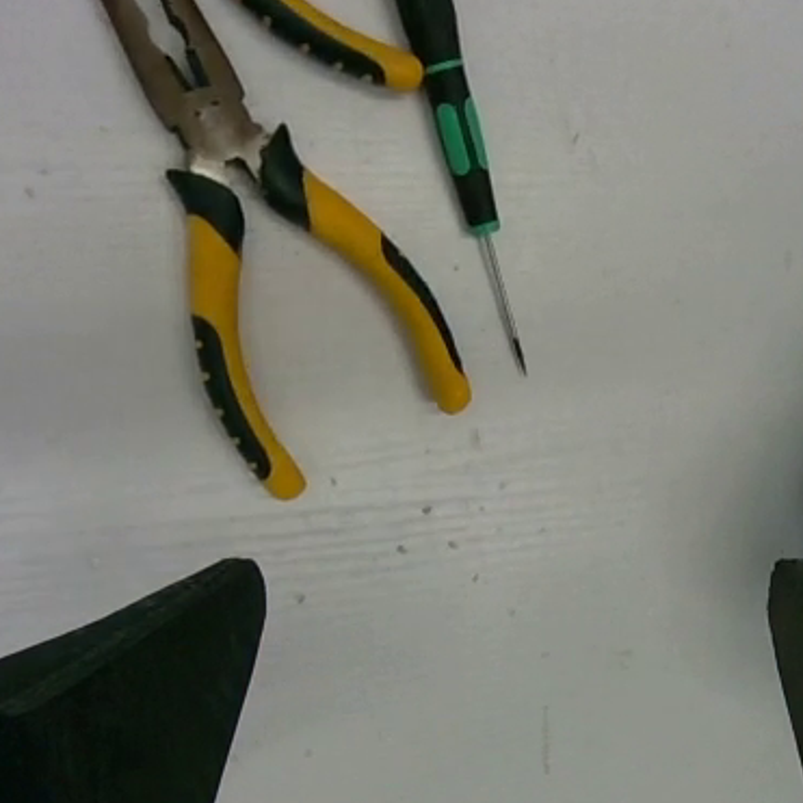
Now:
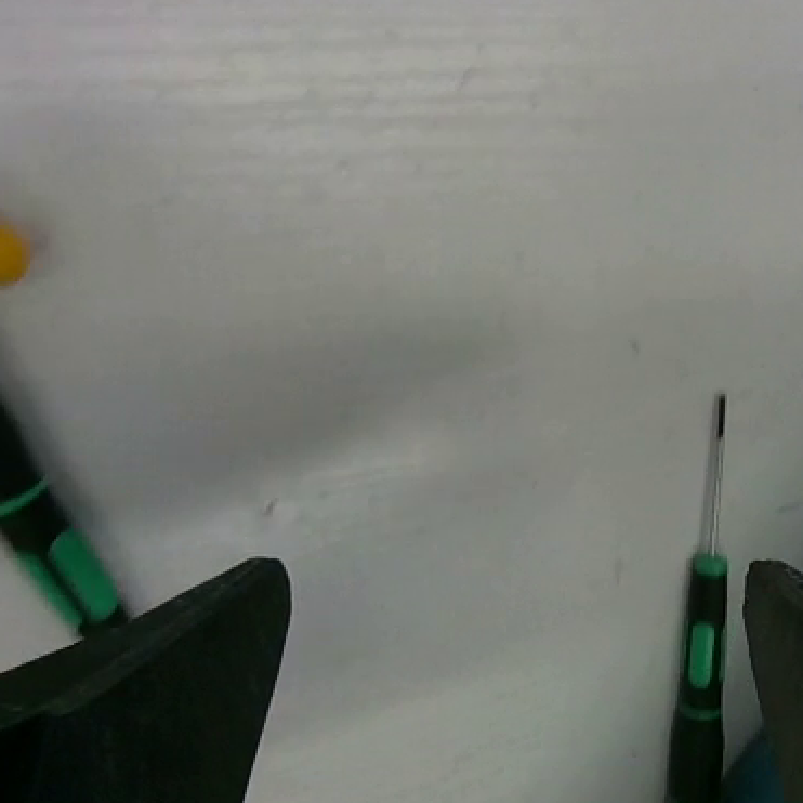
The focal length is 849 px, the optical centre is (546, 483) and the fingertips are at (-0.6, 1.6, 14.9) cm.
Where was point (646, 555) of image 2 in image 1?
out of view
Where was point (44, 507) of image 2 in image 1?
[460, 74]
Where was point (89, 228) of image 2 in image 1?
out of view
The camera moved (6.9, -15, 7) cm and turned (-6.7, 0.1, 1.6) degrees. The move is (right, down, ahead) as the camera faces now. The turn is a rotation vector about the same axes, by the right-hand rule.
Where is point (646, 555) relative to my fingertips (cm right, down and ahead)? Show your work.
In image 1: out of view, so can't triangulate
Estimated depth ≈ 24.1 cm
Right of the camera = (x − centre x) × depth / focal length = (646 − 546) × 24.1 / 849 = 2.8 cm
Down from the camera = (y − centre y) × depth / focal length = (555 − 483) × 24.1 / 849 = 2.0 cm
Offset = (right, down, depth) − fingertips = (2.8, 2.0, 24.1) − (-0.6, 1.6, 14.9) = (3.4, 0.4, 9.2) cm
If I closed now, would that point be between the fingertips? no
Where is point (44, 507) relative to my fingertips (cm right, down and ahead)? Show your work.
In image 1: (460, 74)
Lens distortion: small
Corrected for the turn = (460, 74) rotated by (6.7, -0.1, -1.6) degrees = (439, -53)
Disparity in y = -53 − 507 = -560 px
Pixels from centre = -53 − 483 = -536 px
Depth = (focal length × move down − pixels from centre × move ahead) / disparity = (849 × (-15) − (-536) × 7) / (-560) = (-12735 − (-3752)) / (-560) = -8983 / (-560) = 16.0 cm
Right of the camera = (x − centre x) × depth / focal length = (44 − 546) × 16.0 / 849 = -9.5 cm
Down from the camera = (y − centre y) × depth / focal length = (507 − 483) × 16.0 / 849 = 0.5 cm
Offset = (right, down, depth) − fingertips = (-9.5, 0.5, 16.0) − (-0.6, 1.6, 14.9) = (-8.9, -1.1, 1.1) cm
If I closed now, would that point be between the fingertips? no
